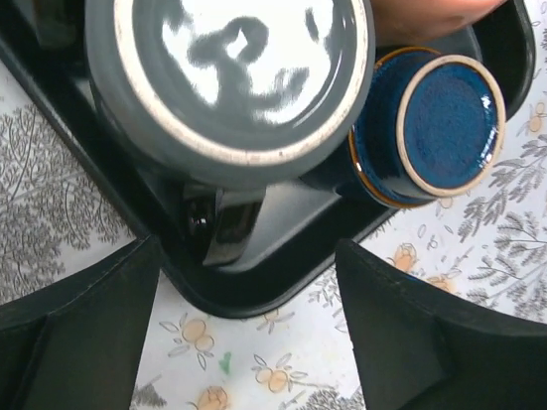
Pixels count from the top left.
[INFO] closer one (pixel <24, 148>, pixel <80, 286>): pixel <80, 286>
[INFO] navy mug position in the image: <438, 121>
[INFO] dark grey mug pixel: <238, 57>
